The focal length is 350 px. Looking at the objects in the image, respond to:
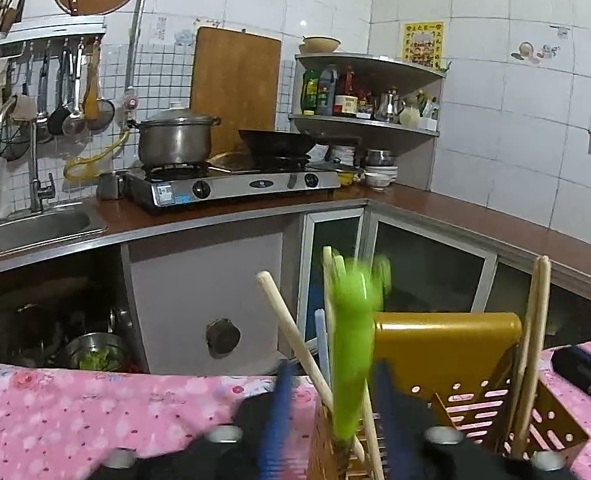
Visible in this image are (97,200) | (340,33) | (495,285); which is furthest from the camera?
(340,33)

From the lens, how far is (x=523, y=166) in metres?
1.320

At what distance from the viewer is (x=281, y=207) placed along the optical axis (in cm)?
108.4

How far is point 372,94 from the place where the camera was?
1.661 m

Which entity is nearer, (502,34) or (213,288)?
(213,288)

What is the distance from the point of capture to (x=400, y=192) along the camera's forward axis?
157.9 centimetres

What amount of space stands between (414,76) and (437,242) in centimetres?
96.9

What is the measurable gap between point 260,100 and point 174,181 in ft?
2.604

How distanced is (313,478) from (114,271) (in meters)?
0.859

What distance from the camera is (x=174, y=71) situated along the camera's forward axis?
1.262m

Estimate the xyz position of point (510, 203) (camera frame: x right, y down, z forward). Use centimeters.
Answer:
(98.2, -19.6, 140.3)

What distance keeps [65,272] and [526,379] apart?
3.214 feet

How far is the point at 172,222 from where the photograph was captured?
864 millimetres

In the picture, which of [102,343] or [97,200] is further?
[97,200]

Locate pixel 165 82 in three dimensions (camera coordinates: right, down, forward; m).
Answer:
(-0.532, -0.647, 1.255)

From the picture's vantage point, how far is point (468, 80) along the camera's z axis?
1.449m

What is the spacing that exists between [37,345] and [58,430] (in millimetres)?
985

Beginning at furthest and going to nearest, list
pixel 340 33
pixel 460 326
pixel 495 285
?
1. pixel 340 33
2. pixel 495 285
3. pixel 460 326

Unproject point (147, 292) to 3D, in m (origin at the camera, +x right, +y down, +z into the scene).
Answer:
(-0.419, 0.135, 0.920)

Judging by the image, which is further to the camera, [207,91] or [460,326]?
[207,91]

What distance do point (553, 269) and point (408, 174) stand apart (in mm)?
1099

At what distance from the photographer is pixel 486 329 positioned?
17.9 cm

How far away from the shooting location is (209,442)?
7.0 centimetres
